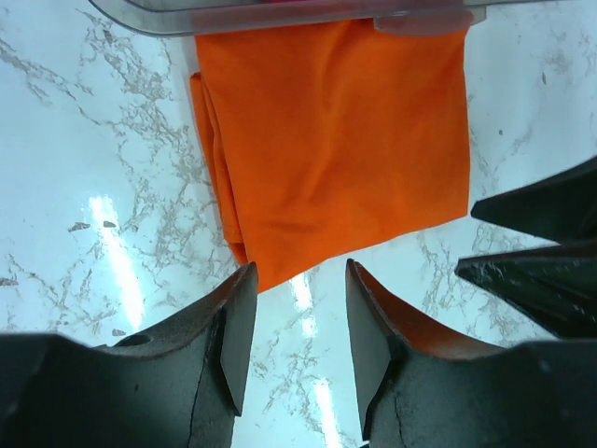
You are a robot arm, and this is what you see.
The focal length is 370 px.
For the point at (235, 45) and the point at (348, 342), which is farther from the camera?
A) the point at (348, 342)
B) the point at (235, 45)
A
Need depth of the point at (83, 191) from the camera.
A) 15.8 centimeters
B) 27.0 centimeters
B
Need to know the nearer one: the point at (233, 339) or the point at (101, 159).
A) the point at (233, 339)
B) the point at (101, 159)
A
